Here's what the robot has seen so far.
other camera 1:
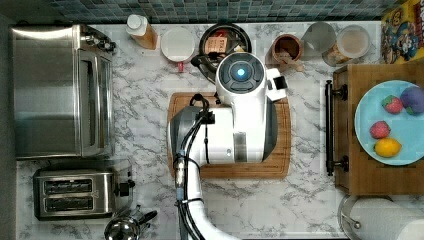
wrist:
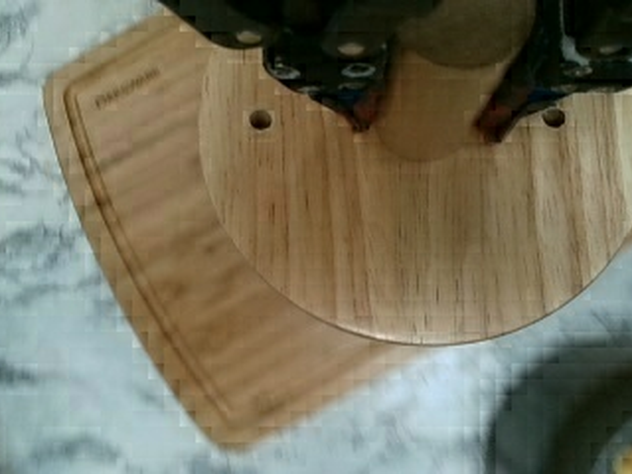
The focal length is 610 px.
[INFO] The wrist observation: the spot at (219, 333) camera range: 39 centimeters
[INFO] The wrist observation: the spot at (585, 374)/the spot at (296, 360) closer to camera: the spot at (585, 374)
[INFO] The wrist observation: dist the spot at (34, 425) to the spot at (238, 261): 18 centimeters
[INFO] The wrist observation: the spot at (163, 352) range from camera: 39 centimeters
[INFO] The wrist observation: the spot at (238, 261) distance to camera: 39 centimeters
